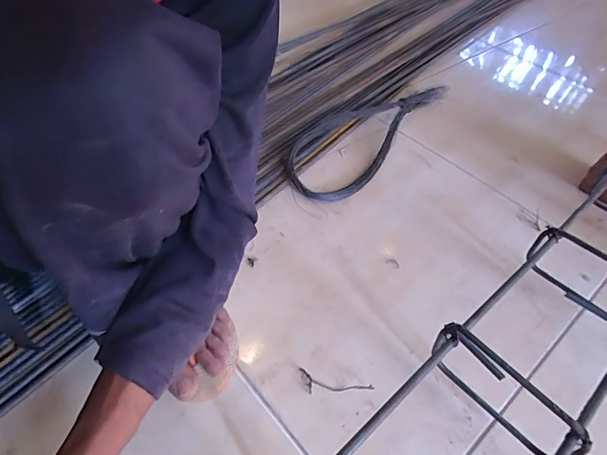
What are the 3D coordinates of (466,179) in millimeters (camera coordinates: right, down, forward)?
(260, -77, 687)

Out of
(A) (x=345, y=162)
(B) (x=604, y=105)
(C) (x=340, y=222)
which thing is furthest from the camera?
(B) (x=604, y=105)

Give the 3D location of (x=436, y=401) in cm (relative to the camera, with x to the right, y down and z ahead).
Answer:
(14.0, 18.4, 45.3)

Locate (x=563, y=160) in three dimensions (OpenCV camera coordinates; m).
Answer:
(0.438, -0.113, 0.726)

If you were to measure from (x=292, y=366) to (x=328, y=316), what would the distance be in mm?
77

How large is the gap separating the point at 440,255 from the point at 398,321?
5.06 inches

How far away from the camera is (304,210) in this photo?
615mm

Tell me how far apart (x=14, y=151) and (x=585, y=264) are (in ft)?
2.058

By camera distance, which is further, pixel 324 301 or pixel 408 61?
pixel 408 61

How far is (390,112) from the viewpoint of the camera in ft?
2.560

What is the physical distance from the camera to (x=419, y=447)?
419mm

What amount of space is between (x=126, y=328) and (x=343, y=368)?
0.250 meters

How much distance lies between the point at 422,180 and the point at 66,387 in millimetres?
548

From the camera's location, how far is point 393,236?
602 mm

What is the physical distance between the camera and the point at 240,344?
0.478m

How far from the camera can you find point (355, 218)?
61.5 centimetres

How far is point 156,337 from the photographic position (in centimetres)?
29.7

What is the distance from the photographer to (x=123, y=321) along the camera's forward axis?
1.013 feet

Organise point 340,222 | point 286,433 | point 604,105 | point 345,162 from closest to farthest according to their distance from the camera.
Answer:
point 286,433 < point 340,222 < point 345,162 < point 604,105

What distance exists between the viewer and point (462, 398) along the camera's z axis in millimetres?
450

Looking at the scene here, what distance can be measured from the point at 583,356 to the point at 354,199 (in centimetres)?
33.9

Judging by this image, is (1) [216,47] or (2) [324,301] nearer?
(1) [216,47]

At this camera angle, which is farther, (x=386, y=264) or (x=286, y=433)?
(x=386, y=264)
